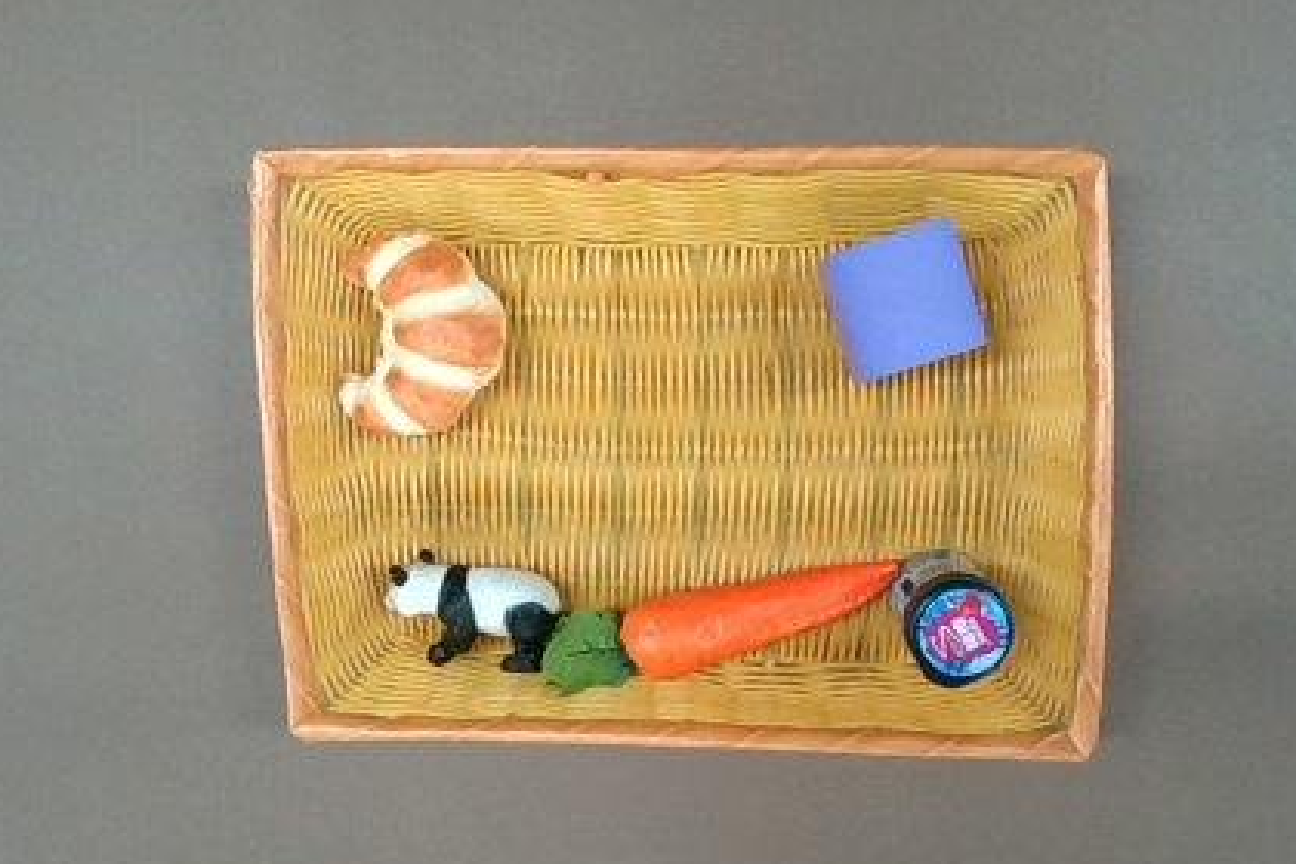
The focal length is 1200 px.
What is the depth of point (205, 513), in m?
0.64
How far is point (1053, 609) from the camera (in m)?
0.58
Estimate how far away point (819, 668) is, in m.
0.62
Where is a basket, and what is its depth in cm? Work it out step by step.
Position in the image: (674, 436)
Edges: (266, 453), (1109, 453)
Size in the image = 1109 − 266 = 843 px
True size ≈ 39.5 cm
Depth = focal length × true size / size in the image = 1200 × 39.5 / 843 = 56.2 cm
